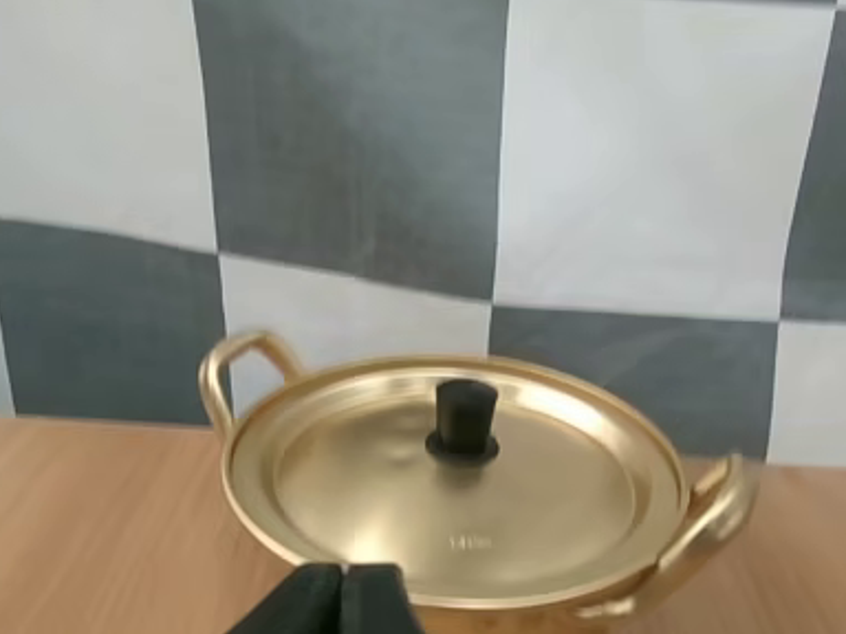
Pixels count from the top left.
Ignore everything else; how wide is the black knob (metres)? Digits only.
0.020
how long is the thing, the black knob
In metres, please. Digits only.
0.030
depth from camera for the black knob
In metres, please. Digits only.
0.308
